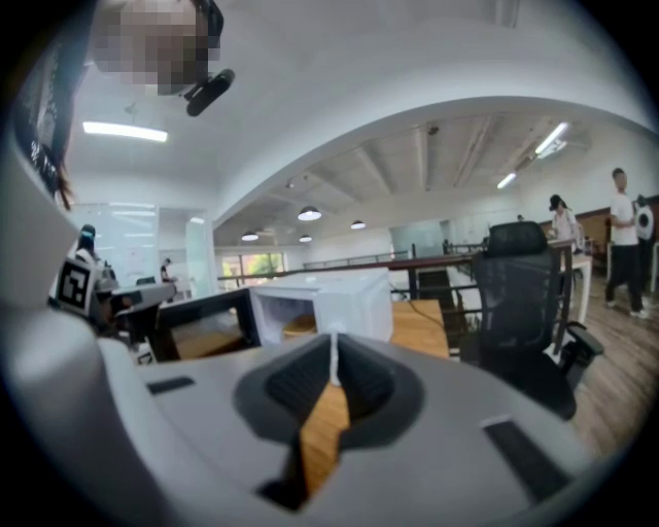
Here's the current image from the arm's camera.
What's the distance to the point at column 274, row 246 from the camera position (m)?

6.39

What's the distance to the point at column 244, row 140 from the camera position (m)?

2.11

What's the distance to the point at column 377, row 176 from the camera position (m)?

4.67

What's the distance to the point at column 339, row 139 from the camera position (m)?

1.23

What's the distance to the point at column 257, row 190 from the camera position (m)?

1.94

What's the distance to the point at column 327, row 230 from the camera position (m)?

7.10

